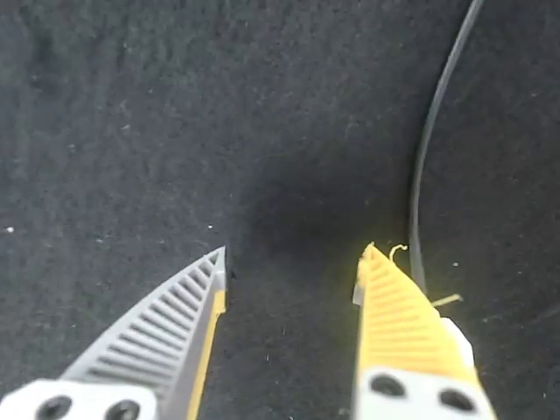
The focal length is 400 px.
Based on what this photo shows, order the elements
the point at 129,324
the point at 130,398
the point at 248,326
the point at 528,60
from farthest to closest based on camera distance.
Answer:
1. the point at 248,326
2. the point at 528,60
3. the point at 129,324
4. the point at 130,398

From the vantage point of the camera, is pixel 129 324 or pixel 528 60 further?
pixel 528 60

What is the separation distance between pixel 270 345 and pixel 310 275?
33 millimetres

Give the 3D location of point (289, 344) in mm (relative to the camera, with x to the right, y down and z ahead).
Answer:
(7, 52, 148)

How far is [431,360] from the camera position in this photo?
82mm

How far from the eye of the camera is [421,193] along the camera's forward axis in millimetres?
127

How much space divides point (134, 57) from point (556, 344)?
0.599ft

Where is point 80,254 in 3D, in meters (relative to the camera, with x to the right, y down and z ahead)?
(-0.061, 0.016, 0.129)

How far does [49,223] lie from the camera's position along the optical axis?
124 mm

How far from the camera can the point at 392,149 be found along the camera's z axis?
121mm

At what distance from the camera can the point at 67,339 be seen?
0.142 metres

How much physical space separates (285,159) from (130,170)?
1.83 inches

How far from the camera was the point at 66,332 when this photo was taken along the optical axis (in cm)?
14.0

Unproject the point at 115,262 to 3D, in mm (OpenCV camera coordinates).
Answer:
(-50, 19, 130)

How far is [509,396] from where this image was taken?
6.50 inches

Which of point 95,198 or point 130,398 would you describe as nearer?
point 130,398

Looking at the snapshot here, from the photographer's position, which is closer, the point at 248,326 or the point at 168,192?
the point at 168,192

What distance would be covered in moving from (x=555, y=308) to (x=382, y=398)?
0.115m

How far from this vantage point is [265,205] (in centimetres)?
12.6

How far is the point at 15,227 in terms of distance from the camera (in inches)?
4.89

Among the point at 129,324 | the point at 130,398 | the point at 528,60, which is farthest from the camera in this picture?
the point at 528,60

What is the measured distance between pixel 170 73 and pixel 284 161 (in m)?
0.041

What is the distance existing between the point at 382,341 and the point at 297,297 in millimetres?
54
